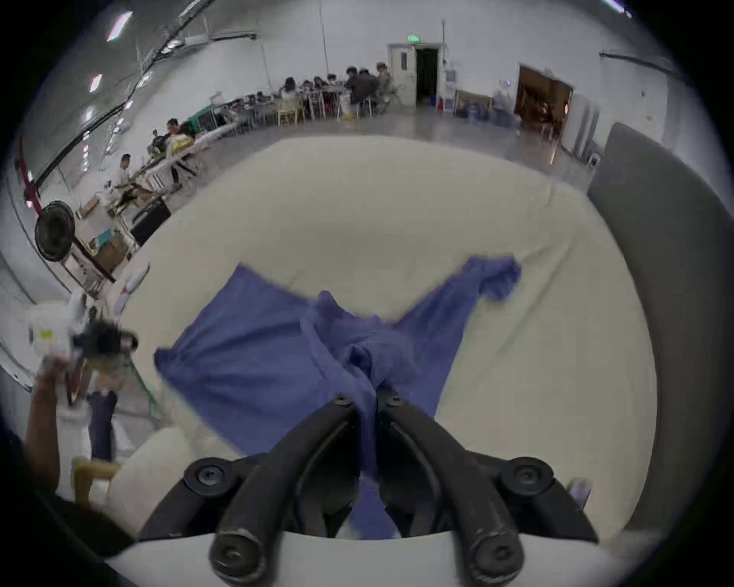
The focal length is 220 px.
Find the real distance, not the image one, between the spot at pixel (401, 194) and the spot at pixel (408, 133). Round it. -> 3.05 meters
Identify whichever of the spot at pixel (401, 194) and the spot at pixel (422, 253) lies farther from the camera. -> the spot at pixel (401, 194)
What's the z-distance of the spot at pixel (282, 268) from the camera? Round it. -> 0.47 meters
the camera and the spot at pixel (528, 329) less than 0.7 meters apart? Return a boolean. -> true
